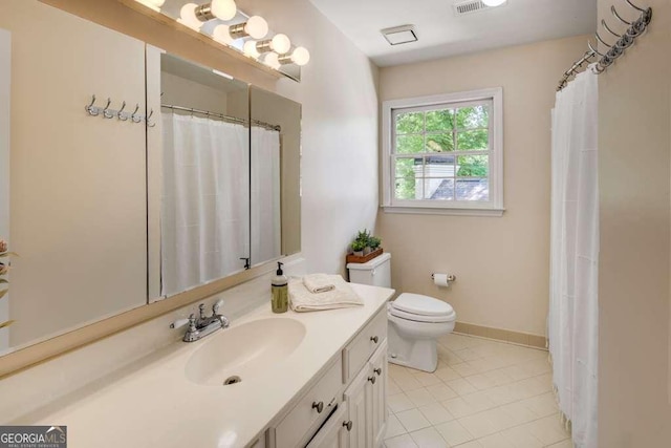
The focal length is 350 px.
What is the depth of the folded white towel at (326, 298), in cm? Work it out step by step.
Endpoints: (289, 307), (362, 300)
Physical size ≈ 32.1 cm
Apparent size = sqrt((362 - 289)^2 + (307 - 300)^2) = 73 px
Distance = focal length * physical size / apparent size = 350 * 32.1 / 73 = 153.9 cm
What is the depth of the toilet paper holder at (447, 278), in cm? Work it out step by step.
Endpoints: (431, 276), (456, 278)
Physical size ≈ 22.1 cm
Apparent size = sqrt((456 - 431)^2 + (278 - 276)^2) = 25 px
Distance = focal length * physical size / apparent size = 350 * 22.1 / 25 = 309.4 cm
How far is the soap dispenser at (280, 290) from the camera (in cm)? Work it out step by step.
Endpoints: (278, 261), (280, 313)
Physical size ≈ 22.1 cm
Apparent size = sqrt((280 - 278)^2 + (313 - 261)^2) = 52 px
Distance = focal length * physical size / apparent size = 350 * 22.1 / 52 = 148.8 cm
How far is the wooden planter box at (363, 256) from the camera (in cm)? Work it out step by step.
Endpoints: (345, 259), (382, 253)
Physical size ≈ 28.5 cm
Apparent size = sqrt((382 - 345)^2 + (259 - 253)^2) = 37 px
Distance = focal length * physical size / apparent size = 350 * 28.5 / 37 = 269.6 cm
